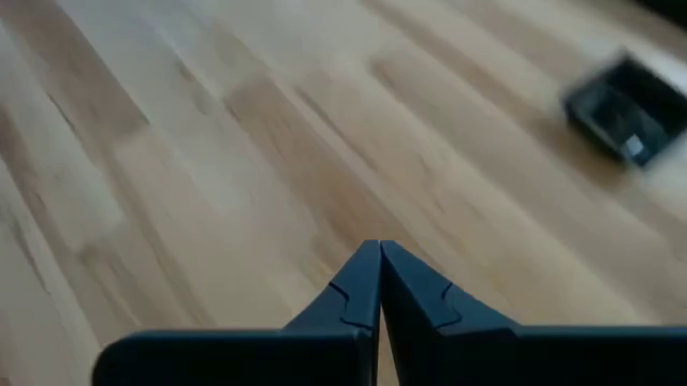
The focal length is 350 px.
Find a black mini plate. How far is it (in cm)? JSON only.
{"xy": [626, 108], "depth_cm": 21.0}
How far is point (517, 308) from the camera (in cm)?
17.9
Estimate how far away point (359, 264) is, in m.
0.085
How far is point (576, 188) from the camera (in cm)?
20.3
